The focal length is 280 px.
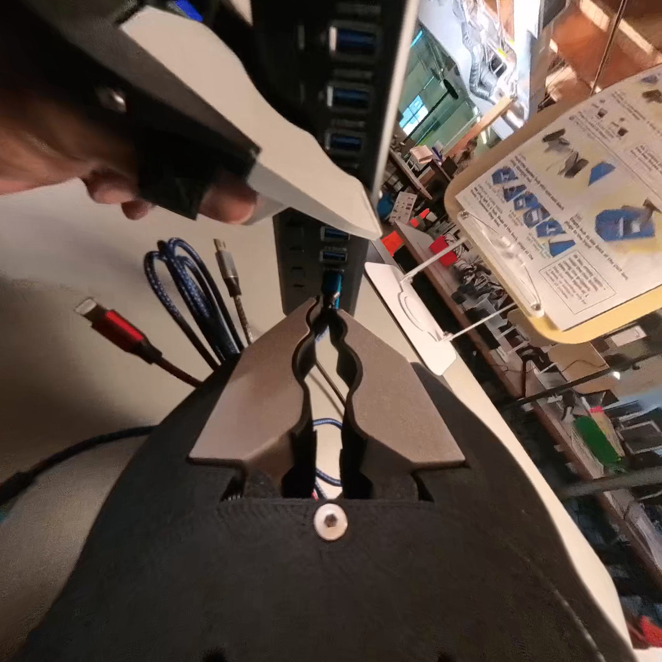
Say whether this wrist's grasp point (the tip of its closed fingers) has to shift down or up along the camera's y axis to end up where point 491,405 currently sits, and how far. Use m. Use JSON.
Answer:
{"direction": "down", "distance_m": 0.159}

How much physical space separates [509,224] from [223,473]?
21.36 inches

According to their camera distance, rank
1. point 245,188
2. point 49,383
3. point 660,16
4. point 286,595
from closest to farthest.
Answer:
1. point 286,595
2. point 245,188
3. point 49,383
4. point 660,16

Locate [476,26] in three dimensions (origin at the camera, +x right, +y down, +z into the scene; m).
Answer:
(2.550, -5.345, 4.874)

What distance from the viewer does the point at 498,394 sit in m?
1.658

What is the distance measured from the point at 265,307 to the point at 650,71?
0.689 m

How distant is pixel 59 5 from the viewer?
6.2 cm

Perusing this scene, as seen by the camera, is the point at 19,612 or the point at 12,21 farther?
the point at 19,612

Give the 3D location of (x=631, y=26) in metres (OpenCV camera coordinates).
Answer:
(3.084, -3.130, 2.853)

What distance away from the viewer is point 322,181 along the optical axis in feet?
0.346

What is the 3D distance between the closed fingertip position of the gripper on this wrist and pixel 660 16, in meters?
5.155

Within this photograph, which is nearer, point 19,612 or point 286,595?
point 286,595

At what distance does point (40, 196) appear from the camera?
0.575 feet

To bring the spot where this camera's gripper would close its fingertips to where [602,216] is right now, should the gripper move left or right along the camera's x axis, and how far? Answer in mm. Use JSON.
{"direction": "right", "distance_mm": 392}

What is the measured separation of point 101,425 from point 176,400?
36mm

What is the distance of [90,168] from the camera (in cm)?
10.9

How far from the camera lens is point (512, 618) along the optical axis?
4.1 centimetres

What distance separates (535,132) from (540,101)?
661.8 centimetres

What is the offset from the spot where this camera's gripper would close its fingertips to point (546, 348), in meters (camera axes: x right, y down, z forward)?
(1.459, 0.133, 1.723)

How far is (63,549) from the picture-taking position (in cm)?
10.9

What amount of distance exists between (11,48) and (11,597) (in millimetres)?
169

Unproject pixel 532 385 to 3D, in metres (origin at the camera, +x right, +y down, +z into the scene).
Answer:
(1.170, 0.318, 1.615)

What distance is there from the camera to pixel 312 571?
0.147 ft

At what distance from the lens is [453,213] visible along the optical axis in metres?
0.493

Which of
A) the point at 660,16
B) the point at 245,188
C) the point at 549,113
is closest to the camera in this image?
the point at 245,188

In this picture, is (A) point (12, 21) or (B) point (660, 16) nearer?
(A) point (12, 21)

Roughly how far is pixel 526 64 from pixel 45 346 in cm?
607.4
